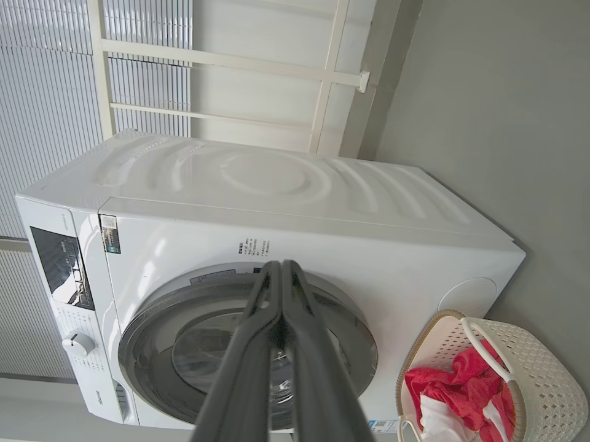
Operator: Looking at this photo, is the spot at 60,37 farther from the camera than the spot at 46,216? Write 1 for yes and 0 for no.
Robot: 1
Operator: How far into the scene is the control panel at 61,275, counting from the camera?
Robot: About 49.2 centimetres.
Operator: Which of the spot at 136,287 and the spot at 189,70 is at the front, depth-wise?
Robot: The spot at 136,287.
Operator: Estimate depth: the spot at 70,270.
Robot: About 48.3 centimetres.
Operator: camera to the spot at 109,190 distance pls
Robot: About 49.2 centimetres.
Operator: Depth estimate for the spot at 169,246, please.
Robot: About 46.9 centimetres.
